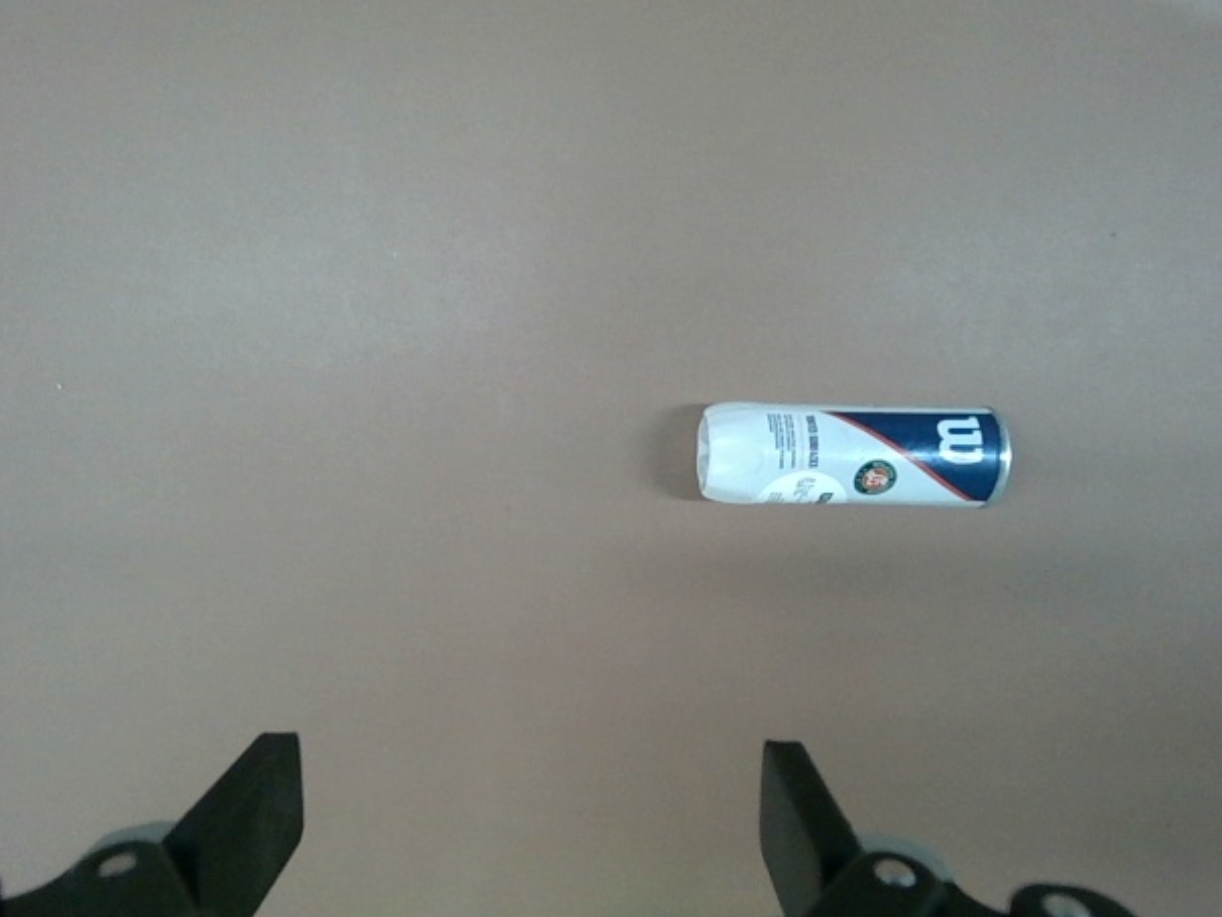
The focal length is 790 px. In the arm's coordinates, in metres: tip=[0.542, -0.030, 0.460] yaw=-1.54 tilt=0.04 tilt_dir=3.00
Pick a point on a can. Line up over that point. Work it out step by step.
Can: pixel (762, 451)
Where the gripper would land: (573, 493)
Error right in the picture ≈ 0.134 m
Error up in the picture ≈ 0.036 m
Picture right, in the arm's axes = (cos(yaw), sin(yaw)) = (cos(-1.54), sin(-1.54)) = (0.031, -1.000)
Picture up, in the arm's axes = (-sin(yaw), cos(yaw)) = (1.000, 0.031)
Move = error right × picture right + error up × picture up = 0.134 × (0.031, -1.000) + 0.036 × (1.000, 0.031) = (0.040, -0.133) m
Goal = tip + move = (0.542, -0.030) + (0.040, -0.133) = (0.582, -0.163) m
Length of the move = √(0.040² + (-0.133)²) = 0.139 m
Lined up already (within 0.02 m)? 0.139 ≥ 0.02, so no
